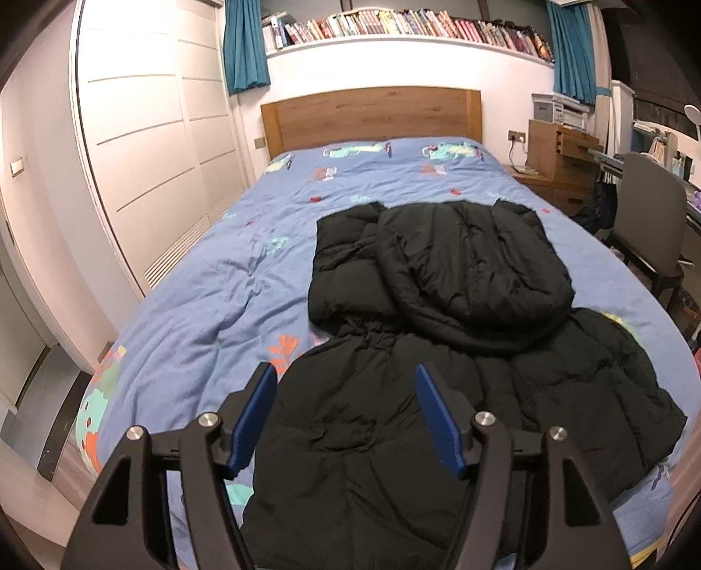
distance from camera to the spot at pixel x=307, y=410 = 28.7 centimetres.
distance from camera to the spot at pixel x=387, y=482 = 21.2 centimetres.
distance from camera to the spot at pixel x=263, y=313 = 49.4 centimetres.
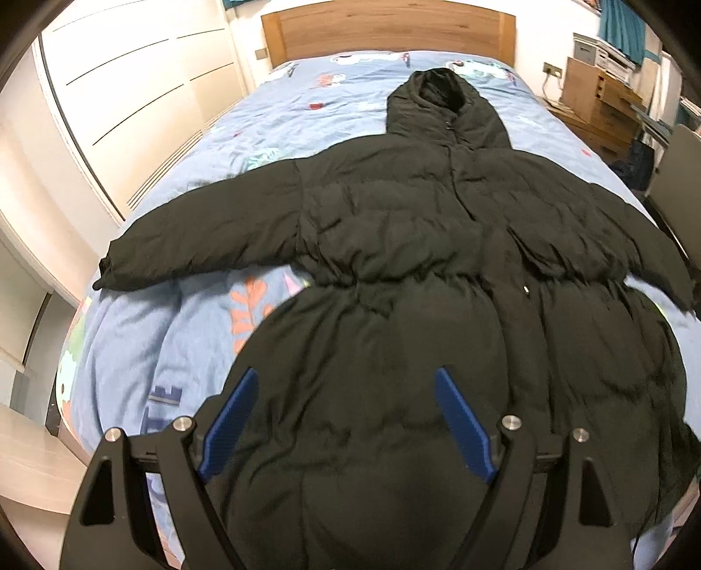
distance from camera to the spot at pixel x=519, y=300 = 22.5 centimetres.
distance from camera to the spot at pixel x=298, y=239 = 31.6 centimetres.
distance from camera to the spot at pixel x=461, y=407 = 8.2 centimetres.
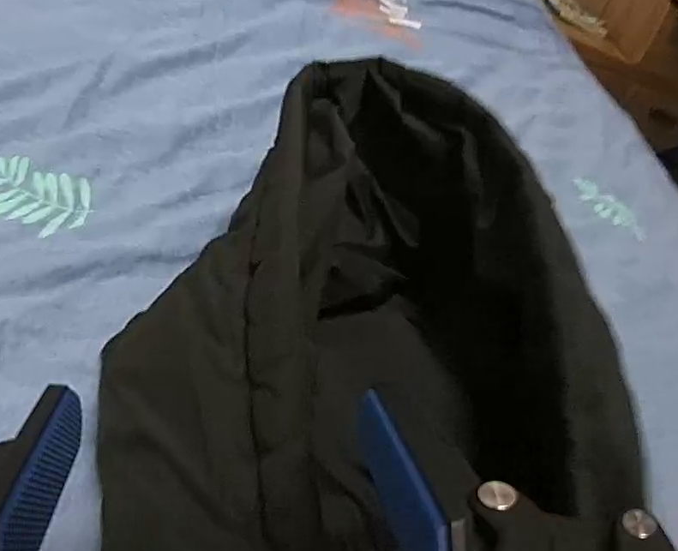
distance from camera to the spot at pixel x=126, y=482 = 16.0 centimetres.
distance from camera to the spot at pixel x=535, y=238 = 22.0 centimetres.
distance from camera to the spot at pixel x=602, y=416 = 20.7 centimetres.
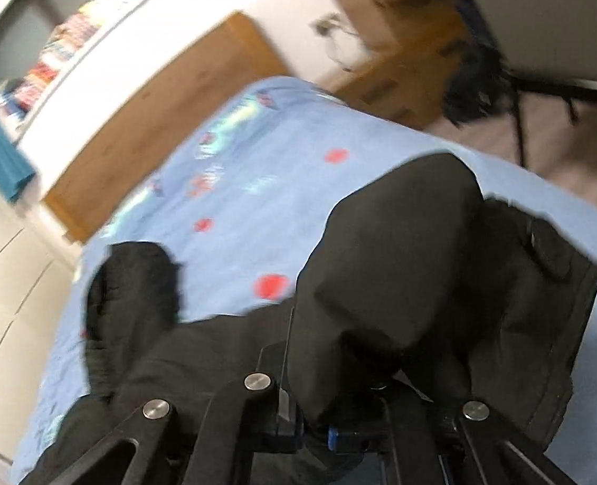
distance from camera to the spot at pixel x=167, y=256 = 62.8 centimetres.
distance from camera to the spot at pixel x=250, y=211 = 66.3 centimetres.
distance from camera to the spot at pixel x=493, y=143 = 112.1 centimetres.
